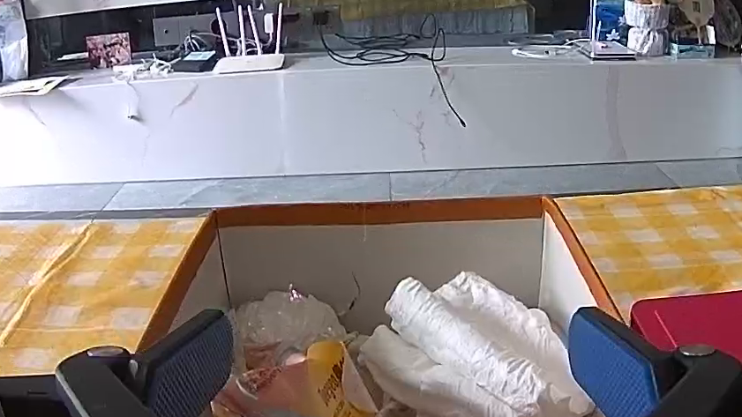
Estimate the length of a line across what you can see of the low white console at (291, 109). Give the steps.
Real span: about 31.6 cm
Opposite edges: (290, 57), (294, 174)
Span in the image = sqrt((294 - 290)^2 + (174 - 57)^2) = 117 px
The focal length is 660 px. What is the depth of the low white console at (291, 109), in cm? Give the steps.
Depth = focal length * real span / span in the image = 660 * 31.6 / 117 = 178.3 cm
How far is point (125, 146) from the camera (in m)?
1.74
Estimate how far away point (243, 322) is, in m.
0.39
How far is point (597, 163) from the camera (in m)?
1.81
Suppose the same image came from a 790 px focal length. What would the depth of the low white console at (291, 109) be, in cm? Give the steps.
Depth = focal length * real span / span in the image = 790 * 31.6 / 117 = 213.4 cm
